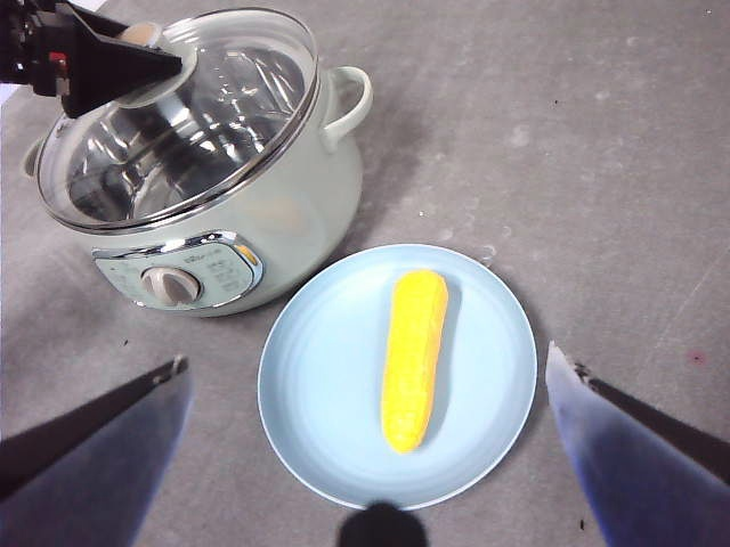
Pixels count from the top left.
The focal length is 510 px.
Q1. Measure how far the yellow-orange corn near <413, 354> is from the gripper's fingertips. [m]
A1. 0.221 m

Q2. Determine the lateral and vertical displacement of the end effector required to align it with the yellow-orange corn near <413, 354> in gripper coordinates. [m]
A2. right 0.027 m; down 0.108 m

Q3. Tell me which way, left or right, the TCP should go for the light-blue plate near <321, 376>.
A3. left

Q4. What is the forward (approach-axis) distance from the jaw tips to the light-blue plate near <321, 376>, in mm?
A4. 219 mm

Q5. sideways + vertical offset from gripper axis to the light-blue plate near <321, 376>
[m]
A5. left 0.040 m; down 0.143 m

